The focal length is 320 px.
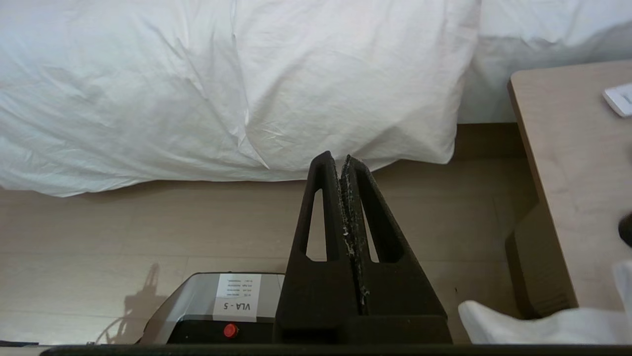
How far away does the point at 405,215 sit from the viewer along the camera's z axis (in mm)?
945

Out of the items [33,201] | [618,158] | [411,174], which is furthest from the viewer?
[33,201]

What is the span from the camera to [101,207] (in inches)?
46.61

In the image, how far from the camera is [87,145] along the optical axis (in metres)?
0.82

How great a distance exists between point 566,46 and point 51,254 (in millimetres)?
1583

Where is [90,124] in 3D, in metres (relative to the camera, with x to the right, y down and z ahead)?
(-0.551, -0.126, 0.771)

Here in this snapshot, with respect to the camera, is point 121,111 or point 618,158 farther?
point 121,111

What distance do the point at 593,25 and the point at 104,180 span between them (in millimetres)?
1175

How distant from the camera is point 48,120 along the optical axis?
776mm

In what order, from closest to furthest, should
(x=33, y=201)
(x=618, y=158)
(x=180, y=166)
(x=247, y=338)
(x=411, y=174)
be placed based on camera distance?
(x=618, y=158)
(x=247, y=338)
(x=180, y=166)
(x=411, y=174)
(x=33, y=201)

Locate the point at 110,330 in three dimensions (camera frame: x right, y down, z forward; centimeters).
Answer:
(-64.4, 47.5, 99.0)

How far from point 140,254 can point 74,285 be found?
25.4 cm

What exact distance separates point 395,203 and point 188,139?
23.85 inches

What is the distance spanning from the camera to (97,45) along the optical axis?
68.1cm

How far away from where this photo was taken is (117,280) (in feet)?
3.47

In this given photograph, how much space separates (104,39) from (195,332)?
0.65 meters

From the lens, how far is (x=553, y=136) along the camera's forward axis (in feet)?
1.53

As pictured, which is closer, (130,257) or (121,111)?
(121,111)

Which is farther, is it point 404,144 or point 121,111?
point 121,111

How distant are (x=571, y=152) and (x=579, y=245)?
13.7 cm

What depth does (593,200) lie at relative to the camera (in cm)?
41.6

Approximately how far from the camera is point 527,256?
754 mm

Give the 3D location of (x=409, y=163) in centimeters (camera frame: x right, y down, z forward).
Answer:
(28.8, -4.5, 101.9)
